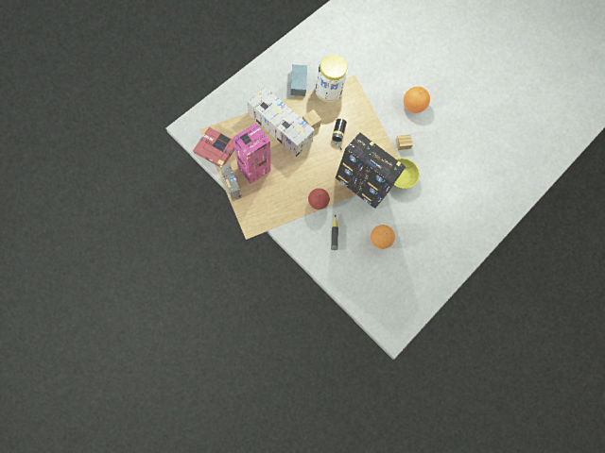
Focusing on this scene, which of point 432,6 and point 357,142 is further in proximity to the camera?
point 432,6

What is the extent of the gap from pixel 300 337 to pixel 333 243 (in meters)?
0.694

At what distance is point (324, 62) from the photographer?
1.314 meters

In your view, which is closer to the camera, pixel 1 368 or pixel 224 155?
pixel 224 155

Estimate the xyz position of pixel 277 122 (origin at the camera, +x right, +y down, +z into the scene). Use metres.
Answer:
(-0.071, -0.295, 1.314)

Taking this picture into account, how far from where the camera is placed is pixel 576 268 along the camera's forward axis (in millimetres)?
2003

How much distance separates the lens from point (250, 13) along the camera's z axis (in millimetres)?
2265

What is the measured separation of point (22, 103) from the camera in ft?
6.735

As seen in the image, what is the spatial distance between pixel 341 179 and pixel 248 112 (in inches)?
13.63

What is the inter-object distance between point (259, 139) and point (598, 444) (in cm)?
176.7

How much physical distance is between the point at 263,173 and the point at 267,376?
86.9 cm

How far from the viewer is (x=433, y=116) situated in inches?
56.58

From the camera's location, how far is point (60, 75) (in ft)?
6.904

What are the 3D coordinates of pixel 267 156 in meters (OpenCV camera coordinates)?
(-0.094, -0.187, 1.237)

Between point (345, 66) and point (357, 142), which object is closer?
point (357, 142)

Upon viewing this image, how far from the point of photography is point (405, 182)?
4.470 ft

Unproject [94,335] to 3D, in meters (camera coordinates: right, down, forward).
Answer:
(-0.805, 0.421, 1.797)

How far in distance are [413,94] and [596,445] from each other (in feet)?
5.064

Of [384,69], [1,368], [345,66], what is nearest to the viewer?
[345,66]

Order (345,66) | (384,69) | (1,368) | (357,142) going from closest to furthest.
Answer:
1. (357,142)
2. (345,66)
3. (384,69)
4. (1,368)

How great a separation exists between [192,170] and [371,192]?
1016 millimetres

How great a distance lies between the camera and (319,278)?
1270 mm

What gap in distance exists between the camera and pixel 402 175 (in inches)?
53.89
